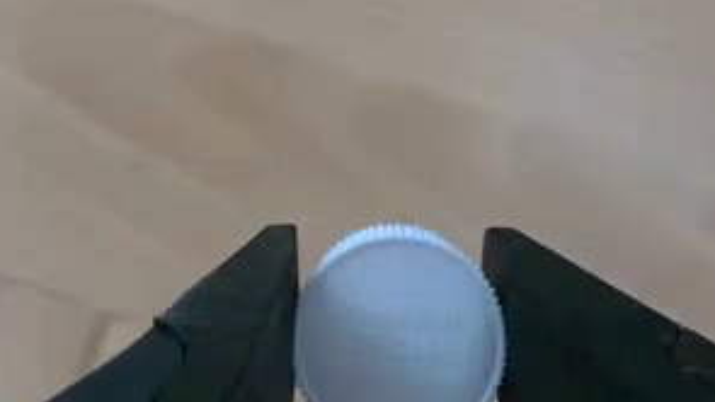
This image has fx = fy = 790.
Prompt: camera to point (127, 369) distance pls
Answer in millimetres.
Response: Roughly 67 mm.

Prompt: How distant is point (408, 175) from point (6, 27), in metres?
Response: About 0.114 m, straight-line.

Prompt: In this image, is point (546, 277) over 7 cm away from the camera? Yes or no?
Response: yes

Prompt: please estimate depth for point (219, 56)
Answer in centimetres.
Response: 19.8 cm or so.

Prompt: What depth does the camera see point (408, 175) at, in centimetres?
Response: The depth is 19.2 cm.

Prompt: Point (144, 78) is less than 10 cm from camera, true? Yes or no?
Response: no

